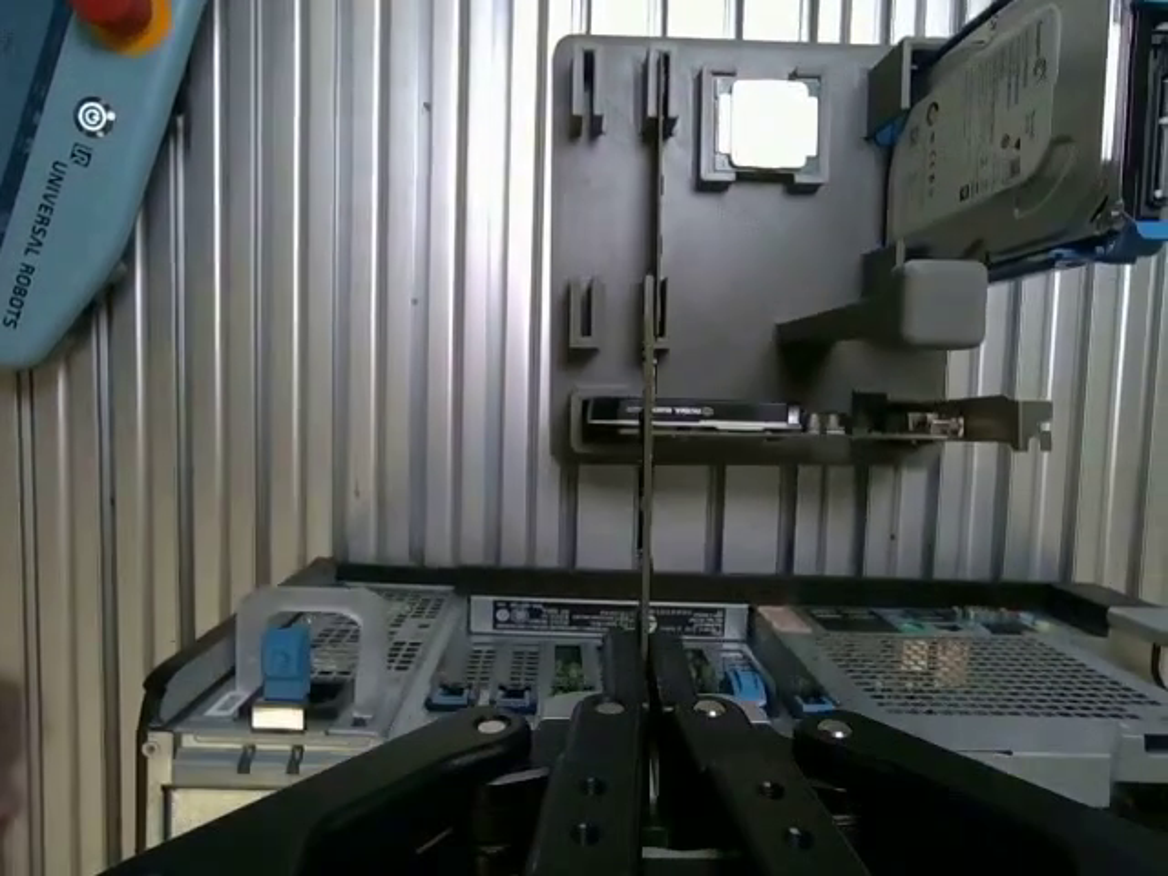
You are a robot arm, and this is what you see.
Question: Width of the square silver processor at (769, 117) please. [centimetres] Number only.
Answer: 5.0

